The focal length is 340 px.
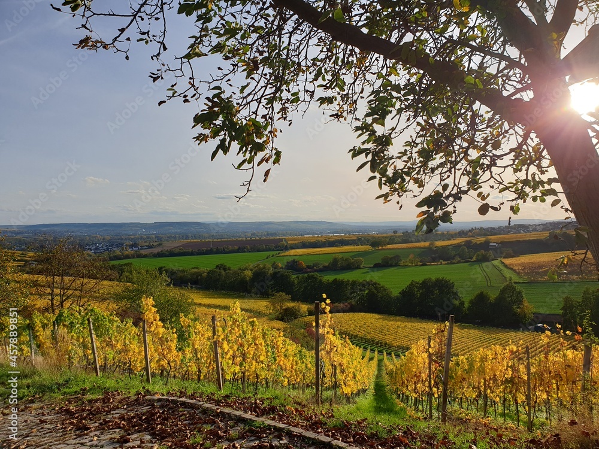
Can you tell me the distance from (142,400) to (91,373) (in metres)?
4.18

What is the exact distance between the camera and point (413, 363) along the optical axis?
14.9m

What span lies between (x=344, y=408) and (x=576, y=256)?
5384 millimetres

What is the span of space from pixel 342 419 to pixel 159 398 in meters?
3.39

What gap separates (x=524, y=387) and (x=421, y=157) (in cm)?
1464

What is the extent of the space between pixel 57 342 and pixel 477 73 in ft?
44.2

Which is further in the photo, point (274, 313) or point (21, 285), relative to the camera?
point (274, 313)

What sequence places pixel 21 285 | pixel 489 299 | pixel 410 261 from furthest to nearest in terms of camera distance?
pixel 410 261
pixel 489 299
pixel 21 285

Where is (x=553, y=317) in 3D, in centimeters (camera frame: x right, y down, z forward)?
(3114, 1141, 4112)

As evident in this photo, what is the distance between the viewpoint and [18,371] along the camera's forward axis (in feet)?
27.5

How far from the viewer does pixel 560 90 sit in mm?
1907

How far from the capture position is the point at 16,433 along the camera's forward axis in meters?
4.99

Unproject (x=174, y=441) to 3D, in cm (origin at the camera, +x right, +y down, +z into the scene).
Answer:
(-157, 272, 421)

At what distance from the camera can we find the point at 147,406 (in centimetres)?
584

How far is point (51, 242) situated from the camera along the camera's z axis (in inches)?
777

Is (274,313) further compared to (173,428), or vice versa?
(274,313)

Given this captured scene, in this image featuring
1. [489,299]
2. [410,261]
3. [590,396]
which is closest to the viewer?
[590,396]

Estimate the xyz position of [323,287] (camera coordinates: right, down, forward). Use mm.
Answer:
(4247, 11235, 60281)

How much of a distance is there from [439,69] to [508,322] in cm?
5118

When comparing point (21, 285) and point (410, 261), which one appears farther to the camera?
point (410, 261)

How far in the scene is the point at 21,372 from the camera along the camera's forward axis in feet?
27.8

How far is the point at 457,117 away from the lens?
3.26 m

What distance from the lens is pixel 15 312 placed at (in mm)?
11492
